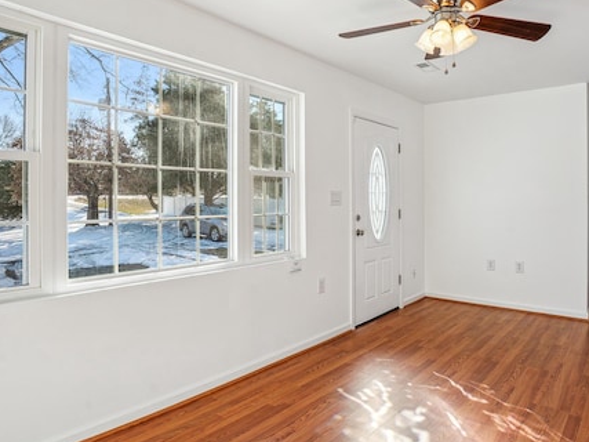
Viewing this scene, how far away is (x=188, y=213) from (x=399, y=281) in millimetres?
2965

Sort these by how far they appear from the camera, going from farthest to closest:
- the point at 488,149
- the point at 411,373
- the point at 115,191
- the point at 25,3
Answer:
the point at 488,149 → the point at 411,373 → the point at 115,191 → the point at 25,3

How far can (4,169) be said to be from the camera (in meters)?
2.23

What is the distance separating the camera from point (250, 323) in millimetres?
3298

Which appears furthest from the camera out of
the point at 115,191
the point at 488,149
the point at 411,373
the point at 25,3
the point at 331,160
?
the point at 488,149

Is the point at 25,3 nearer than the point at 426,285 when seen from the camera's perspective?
Yes

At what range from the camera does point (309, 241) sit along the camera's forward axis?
3820 millimetres

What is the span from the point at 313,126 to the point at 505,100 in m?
2.62

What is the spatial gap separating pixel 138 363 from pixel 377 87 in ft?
11.7

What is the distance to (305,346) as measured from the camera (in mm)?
3764

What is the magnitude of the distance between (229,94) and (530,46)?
7.96 ft

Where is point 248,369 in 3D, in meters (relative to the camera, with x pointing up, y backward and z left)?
(-1.10, -3.28, 0.33)

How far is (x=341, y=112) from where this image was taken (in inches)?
164

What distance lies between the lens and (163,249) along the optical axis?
2.92 meters

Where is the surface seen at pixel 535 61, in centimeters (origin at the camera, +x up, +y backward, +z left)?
(144, -370, -218)

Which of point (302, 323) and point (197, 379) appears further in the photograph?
point (302, 323)

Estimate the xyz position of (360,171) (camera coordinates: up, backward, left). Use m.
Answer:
(0.51, -4.46, -0.70)

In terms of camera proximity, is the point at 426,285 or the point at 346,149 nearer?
the point at 346,149

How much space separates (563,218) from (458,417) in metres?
3.09

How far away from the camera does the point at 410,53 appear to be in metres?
3.61

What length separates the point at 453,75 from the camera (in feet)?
13.8

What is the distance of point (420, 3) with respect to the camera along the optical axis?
86.2 inches

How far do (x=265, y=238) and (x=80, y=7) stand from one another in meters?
1.95
